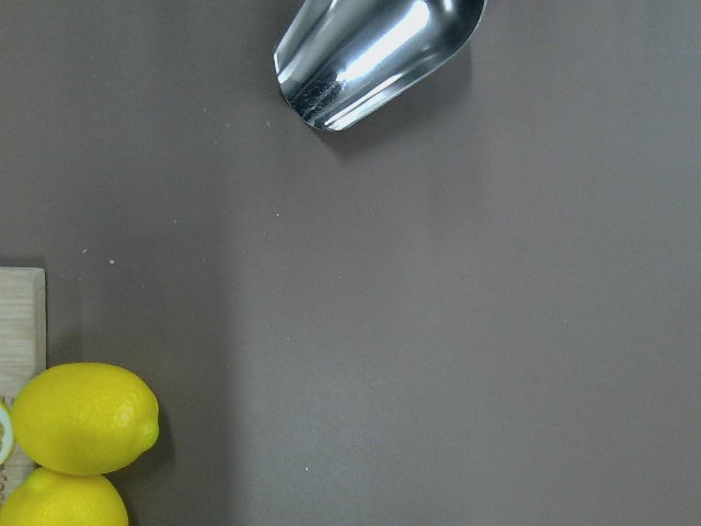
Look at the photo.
Tell me the distance from the camera to the spot at pixel (519, 217). Measure in centimetres. 35.9cm.
Tell me the distance from the camera to the spot at pixel (117, 253). Measure in centimetres. 35.1cm.
Tell me the distance from the camera to the metal scoop at (372, 56). Measure in centimetres. 33.0cm.
Tell me the distance from the camera to the spot at pixel (365, 26). Measure in centimetres. 32.6cm.
